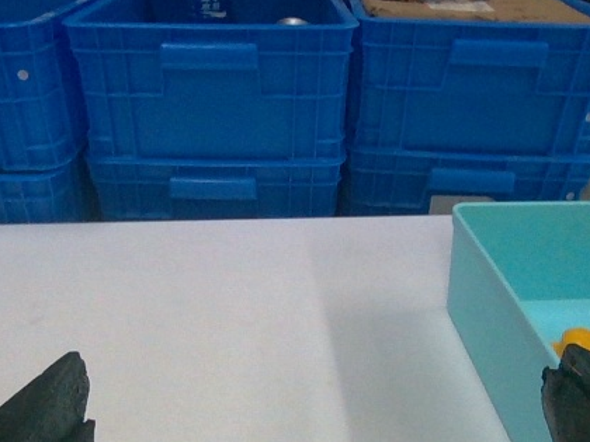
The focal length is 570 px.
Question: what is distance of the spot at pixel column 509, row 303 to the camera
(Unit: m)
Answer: Estimated at 0.367 m.

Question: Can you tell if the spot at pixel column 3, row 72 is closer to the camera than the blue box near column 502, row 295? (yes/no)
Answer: No

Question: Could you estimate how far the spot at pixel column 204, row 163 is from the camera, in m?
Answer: The spot at pixel column 204, row 163 sits about 0.673 m away.

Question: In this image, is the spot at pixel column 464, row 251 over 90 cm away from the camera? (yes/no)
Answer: No

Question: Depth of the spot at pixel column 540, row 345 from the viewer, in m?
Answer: Close to 0.327 m.

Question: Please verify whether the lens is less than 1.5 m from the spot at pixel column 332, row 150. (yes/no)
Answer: Yes

